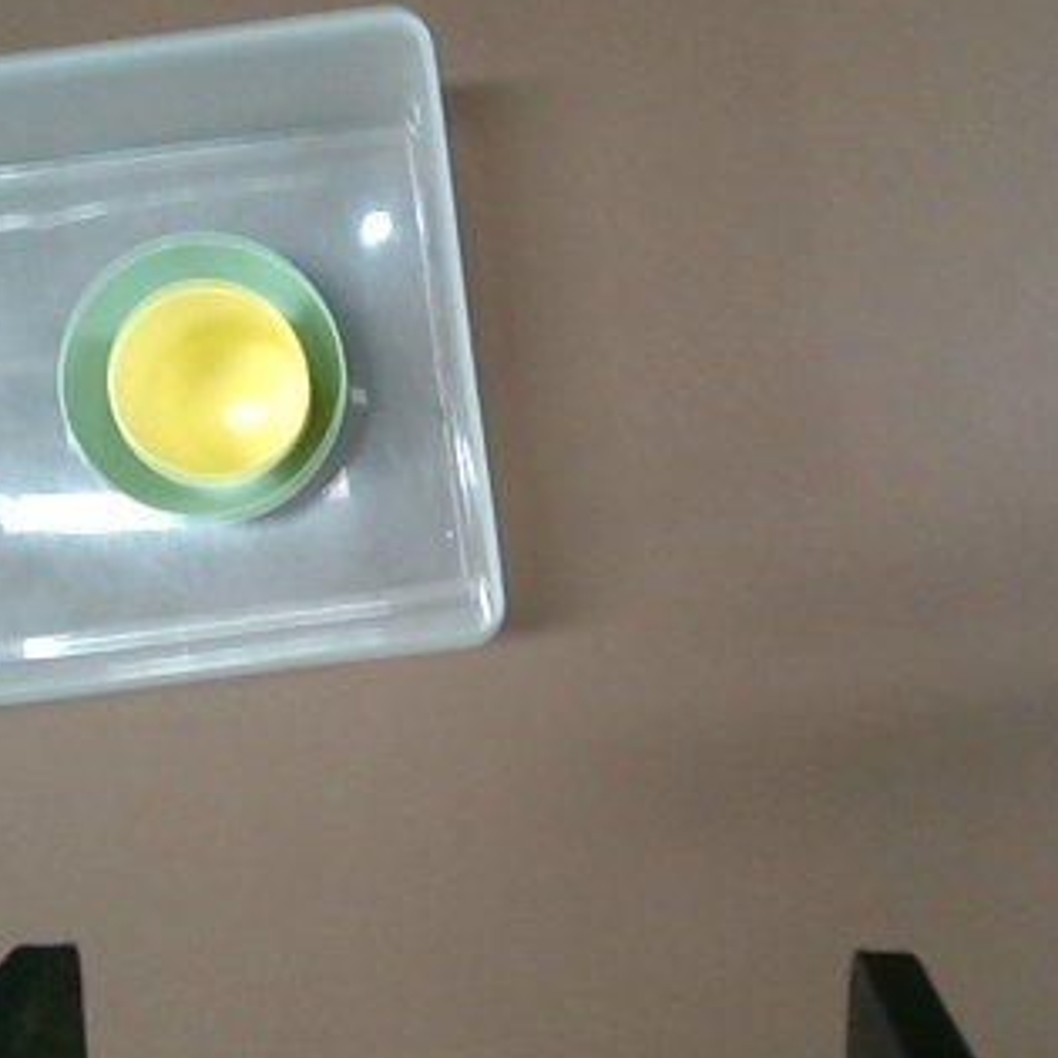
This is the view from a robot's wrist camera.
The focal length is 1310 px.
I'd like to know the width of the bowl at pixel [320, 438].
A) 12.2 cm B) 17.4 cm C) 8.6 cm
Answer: A
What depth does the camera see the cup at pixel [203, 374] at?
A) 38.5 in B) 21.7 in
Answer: B
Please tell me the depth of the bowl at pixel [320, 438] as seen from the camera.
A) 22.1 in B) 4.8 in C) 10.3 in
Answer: A
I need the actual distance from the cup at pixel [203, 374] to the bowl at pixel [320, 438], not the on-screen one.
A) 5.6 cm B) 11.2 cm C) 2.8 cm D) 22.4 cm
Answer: A
